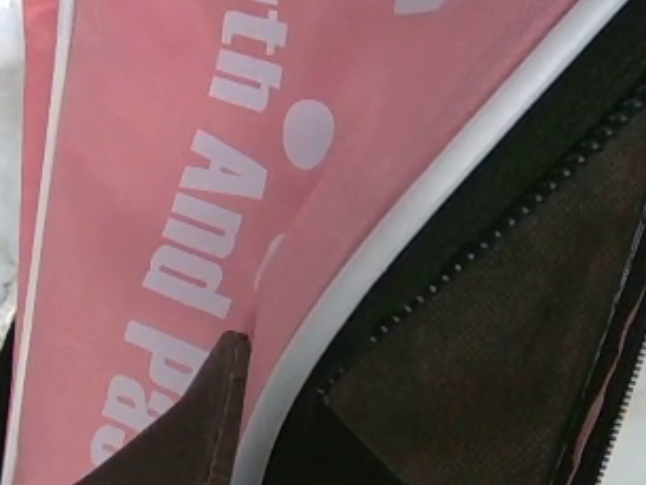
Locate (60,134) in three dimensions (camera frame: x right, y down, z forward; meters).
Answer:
(-0.056, -0.023, 0.176)

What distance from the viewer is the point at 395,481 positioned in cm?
8.4

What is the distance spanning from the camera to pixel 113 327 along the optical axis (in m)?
0.173

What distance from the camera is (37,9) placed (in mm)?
186

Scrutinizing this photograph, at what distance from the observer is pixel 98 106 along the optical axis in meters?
0.176

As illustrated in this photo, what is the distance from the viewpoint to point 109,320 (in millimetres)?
174

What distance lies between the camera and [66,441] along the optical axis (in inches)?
6.99

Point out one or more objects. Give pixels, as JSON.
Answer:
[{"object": "panel", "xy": [318, 28]}]

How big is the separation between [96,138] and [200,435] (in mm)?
96

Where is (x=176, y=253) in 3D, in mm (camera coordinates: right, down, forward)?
(-30, 2, 170)

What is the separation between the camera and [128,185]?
0.572 feet

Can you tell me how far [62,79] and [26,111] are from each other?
1.7 cm

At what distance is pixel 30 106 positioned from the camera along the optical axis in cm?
18.8
